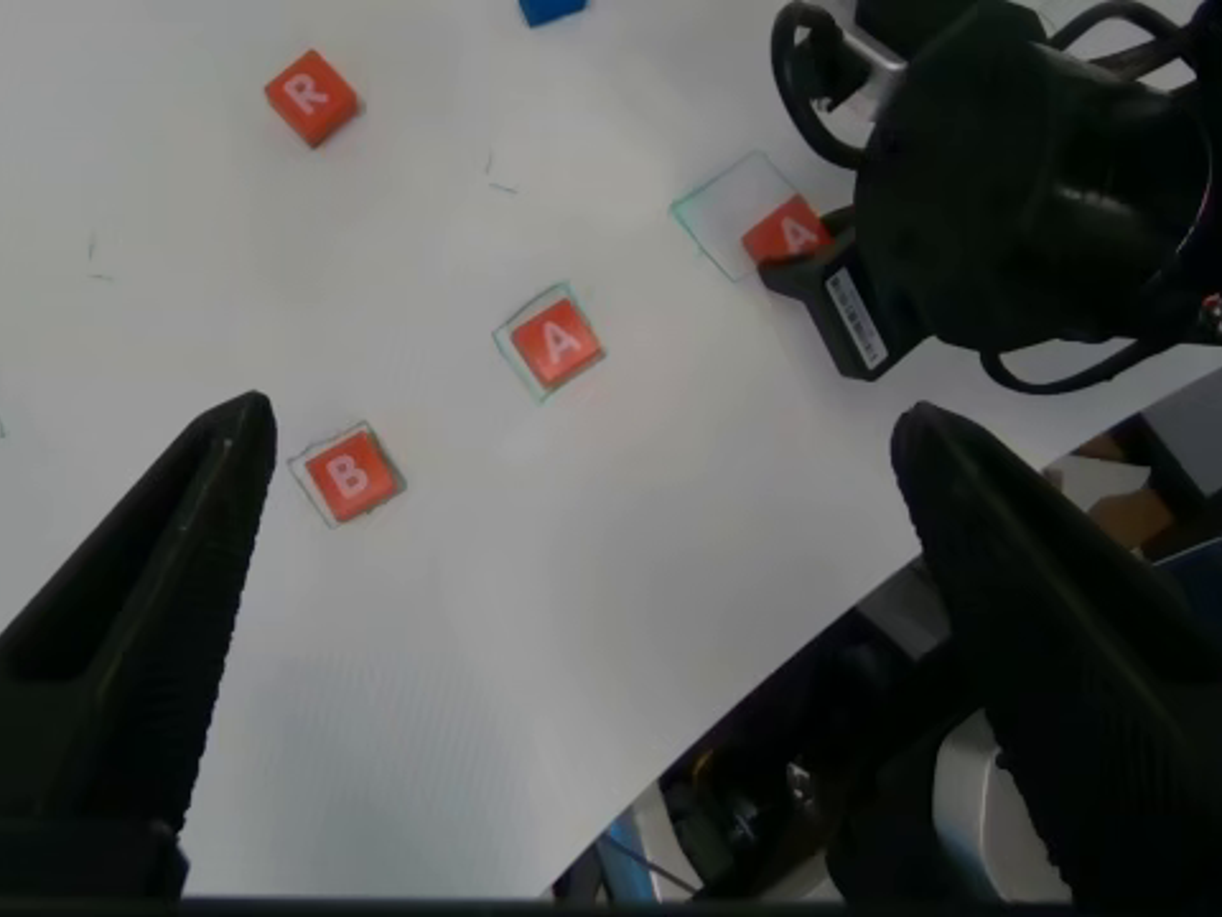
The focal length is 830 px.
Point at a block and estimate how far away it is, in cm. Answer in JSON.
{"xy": [311, 98], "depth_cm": 36.7}
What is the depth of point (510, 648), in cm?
37.2
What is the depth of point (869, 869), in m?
0.363
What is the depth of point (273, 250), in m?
0.376
